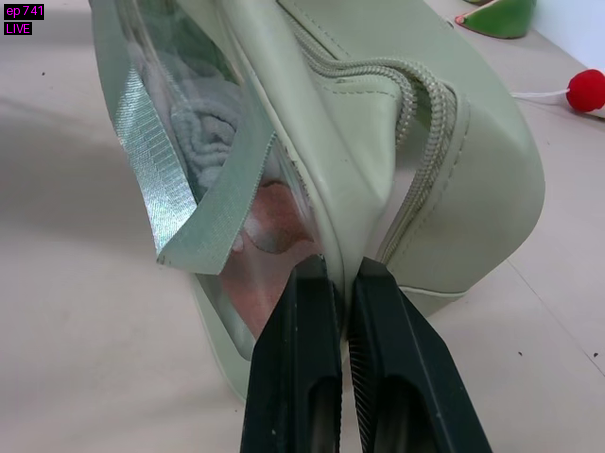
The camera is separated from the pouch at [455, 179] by 10.3 cm.
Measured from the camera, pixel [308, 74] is 9.3 cm away.
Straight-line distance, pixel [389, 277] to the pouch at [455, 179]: 4.3 cm.
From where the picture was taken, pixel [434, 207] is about 10.7 cm away.
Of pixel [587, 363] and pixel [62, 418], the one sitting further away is pixel [587, 363].
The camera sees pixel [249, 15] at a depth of 9.2 cm.
